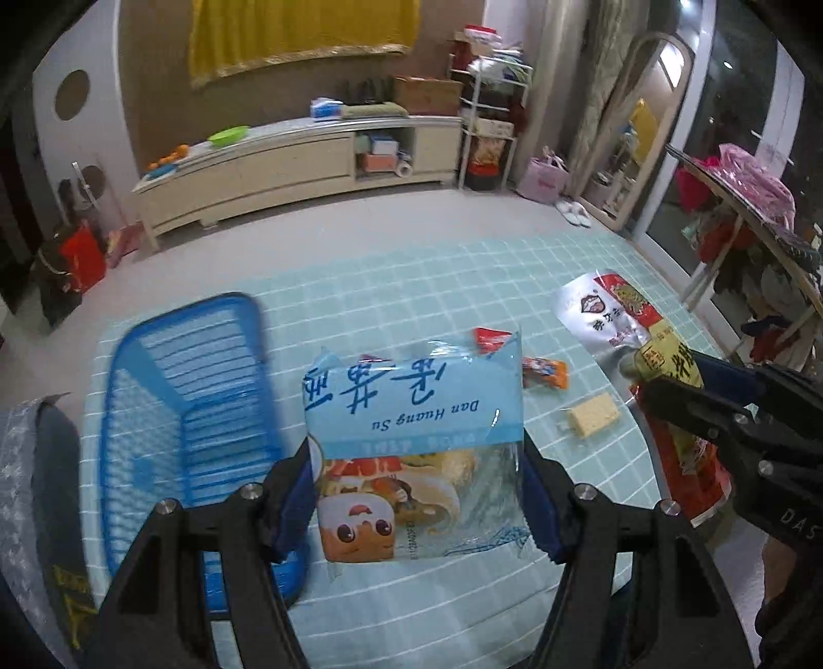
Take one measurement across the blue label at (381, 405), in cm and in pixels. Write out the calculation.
Real span ≈ 7.1 cm
Edge pixels: (305, 416), (521, 387)
Span in the image = √((521 - 305)² + (416 - 387)²) = 218 px
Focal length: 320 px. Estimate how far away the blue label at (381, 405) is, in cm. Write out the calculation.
Depth = focal length × real span / span in the image = 320 × 7.1 / 218 = 10.4 cm
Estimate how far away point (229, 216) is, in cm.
122.6
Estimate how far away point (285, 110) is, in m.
1.182
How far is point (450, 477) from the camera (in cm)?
9.3
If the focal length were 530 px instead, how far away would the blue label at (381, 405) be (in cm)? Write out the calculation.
Depth = focal length × real span / span in the image = 530 × 7.1 / 218 = 17.3 cm
